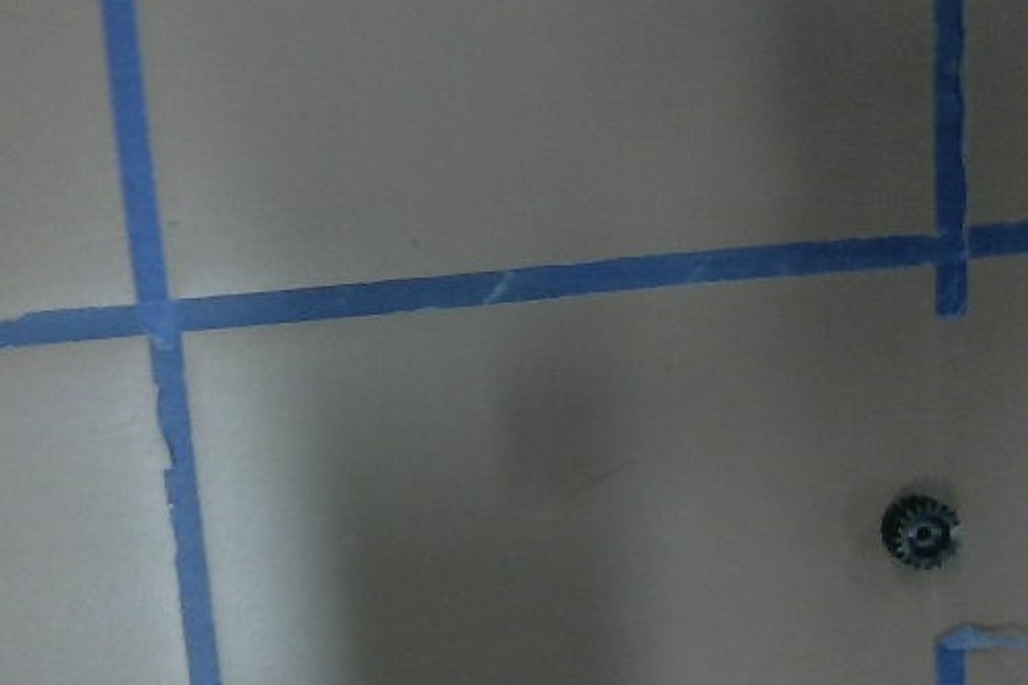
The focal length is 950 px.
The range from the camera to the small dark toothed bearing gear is 29 centimeters.
